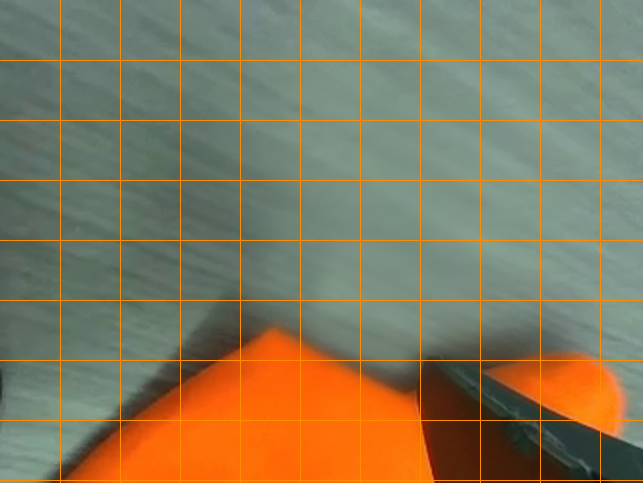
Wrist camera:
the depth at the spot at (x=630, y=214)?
about 25.3 cm

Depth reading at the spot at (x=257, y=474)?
about 17.9 cm

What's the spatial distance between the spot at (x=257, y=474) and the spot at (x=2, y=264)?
about 8.0 cm

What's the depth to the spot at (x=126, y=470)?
about 16.0 cm

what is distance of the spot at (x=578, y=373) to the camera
about 22.9 cm

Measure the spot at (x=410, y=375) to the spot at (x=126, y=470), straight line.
about 8.7 cm

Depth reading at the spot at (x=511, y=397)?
about 11.7 cm

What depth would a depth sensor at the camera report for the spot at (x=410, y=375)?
about 21.2 cm

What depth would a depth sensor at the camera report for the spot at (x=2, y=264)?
about 14.3 cm

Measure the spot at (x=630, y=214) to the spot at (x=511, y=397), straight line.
about 15.8 cm

